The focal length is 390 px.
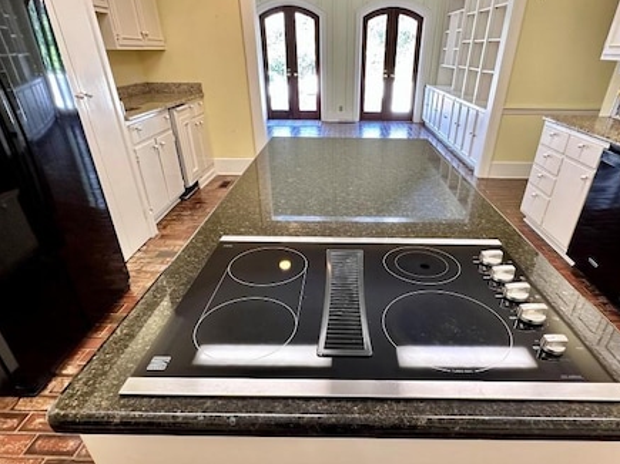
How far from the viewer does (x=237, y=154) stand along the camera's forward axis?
16.5 feet

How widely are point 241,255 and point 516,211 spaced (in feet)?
11.7

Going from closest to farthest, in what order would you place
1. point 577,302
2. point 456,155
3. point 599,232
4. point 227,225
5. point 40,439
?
point 577,302 → point 227,225 → point 40,439 → point 599,232 → point 456,155

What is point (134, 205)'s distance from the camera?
3.12 metres

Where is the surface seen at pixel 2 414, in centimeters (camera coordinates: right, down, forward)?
(-137, 83, 177)

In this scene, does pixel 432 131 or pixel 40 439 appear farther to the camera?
pixel 432 131

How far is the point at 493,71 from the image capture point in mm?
4426

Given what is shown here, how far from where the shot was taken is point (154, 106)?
12.2 feet

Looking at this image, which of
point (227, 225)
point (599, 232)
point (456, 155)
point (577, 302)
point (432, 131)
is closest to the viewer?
point (577, 302)

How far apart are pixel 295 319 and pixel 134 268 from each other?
2.57 meters

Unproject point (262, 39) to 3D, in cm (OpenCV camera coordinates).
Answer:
(-83, -355, 769)

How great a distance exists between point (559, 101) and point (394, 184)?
3.91m

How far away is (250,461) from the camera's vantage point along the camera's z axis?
0.61m

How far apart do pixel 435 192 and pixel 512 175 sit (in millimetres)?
3887

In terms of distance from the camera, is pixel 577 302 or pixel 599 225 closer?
pixel 577 302

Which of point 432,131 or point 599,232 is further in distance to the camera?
point 432,131

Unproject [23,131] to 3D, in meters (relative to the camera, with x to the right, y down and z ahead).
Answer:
(-1.21, -0.41, 1.80)

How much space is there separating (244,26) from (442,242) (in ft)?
13.7

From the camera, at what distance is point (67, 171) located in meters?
2.10

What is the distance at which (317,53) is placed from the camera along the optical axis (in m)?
7.75

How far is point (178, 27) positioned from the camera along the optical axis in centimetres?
448

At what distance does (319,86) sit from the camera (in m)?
7.92

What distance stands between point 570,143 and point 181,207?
11.5 feet
